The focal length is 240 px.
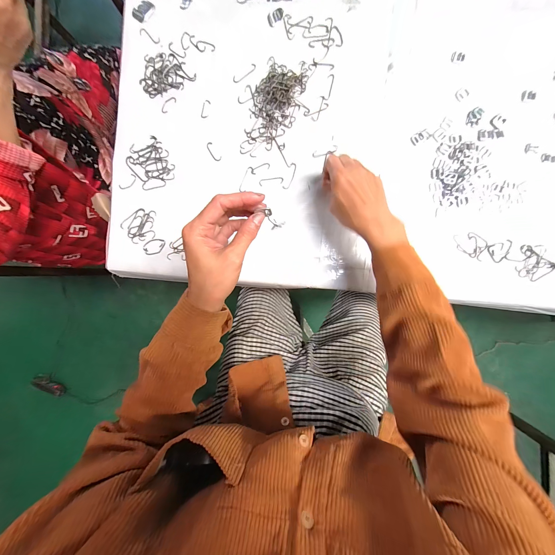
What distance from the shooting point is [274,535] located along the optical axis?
186 millimetres

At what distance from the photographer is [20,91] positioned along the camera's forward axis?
0.389 metres

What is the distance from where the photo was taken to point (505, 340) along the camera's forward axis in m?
1.310

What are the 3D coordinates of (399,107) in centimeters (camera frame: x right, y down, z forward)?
(19.4, -27.1, 38.2)

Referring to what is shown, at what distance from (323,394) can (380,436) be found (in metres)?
0.110

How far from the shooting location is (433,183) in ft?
1.241

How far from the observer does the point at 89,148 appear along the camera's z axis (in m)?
0.476

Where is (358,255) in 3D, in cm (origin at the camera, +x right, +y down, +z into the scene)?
(13.1, -3.5, 38.7)

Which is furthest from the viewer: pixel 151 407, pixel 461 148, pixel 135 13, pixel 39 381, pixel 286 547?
pixel 39 381

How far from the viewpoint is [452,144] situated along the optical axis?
14.76 inches

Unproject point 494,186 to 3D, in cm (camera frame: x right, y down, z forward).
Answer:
(33.8, -14.3, 37.3)

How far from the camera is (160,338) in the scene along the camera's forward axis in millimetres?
252

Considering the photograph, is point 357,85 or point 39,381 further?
point 39,381

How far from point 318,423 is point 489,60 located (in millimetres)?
613

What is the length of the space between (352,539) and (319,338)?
382mm

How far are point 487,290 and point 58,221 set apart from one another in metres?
0.761

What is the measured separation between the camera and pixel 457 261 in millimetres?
381

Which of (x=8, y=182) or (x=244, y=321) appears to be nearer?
(x=8, y=182)

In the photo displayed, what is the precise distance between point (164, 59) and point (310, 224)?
377 mm

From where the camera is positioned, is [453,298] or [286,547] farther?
[453,298]

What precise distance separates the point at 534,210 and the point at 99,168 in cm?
79.3

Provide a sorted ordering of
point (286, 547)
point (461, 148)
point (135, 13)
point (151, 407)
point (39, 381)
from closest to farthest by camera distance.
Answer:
point (286, 547)
point (151, 407)
point (461, 148)
point (135, 13)
point (39, 381)

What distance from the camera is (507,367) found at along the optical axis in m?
1.253
